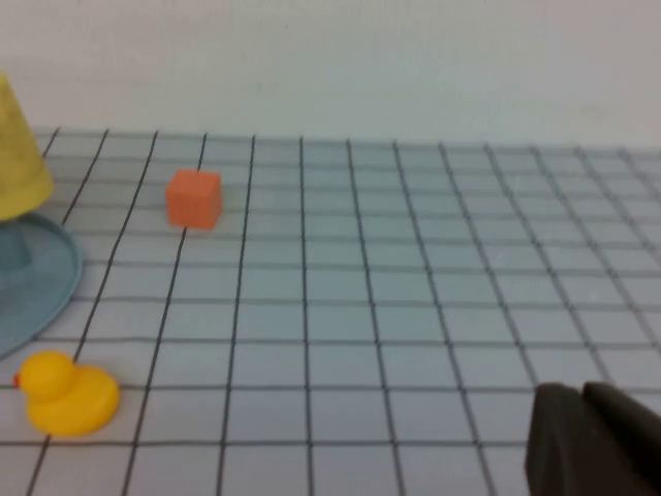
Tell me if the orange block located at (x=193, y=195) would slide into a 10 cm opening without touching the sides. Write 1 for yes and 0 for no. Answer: 1
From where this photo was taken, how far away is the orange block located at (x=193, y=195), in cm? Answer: 47.9 cm
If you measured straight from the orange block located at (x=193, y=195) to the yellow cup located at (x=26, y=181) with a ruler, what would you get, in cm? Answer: 11.9 cm
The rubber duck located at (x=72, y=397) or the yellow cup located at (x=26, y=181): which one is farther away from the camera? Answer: the yellow cup
